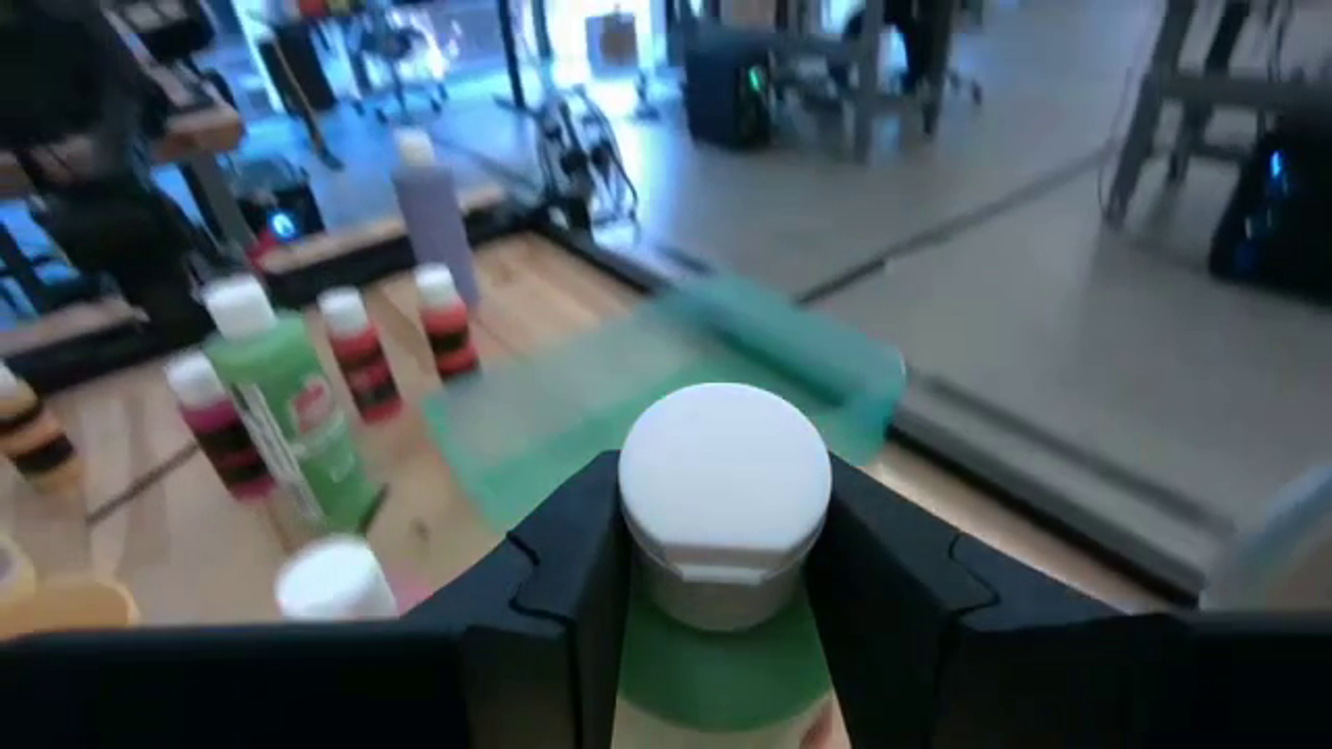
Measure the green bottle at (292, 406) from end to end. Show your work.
True size ≈ 17.2 cm
Opposite edges: (222, 280), (361, 530)
Size in pixels = √((361 - 222)² + (530 - 280)²) = 286 px
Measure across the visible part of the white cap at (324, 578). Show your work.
True size ≈ 2.9 cm
Opposite edges: (277, 581), (382, 575)
Size in pixels = √((382 - 277)² + (581 - 575)²) = 105 px
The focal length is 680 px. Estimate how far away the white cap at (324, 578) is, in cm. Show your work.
Distance from the camera = focal length · true size / size in pixels = 680 · 2.9 / 105 = 18.8 cm
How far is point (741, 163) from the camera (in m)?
3.43
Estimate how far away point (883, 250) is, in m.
2.55
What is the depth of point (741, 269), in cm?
251.7
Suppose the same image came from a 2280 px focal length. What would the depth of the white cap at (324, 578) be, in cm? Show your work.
Distance from the camera = focal length · true size / size in pixels = 2280 · 2.9 / 105 = 63.0 cm
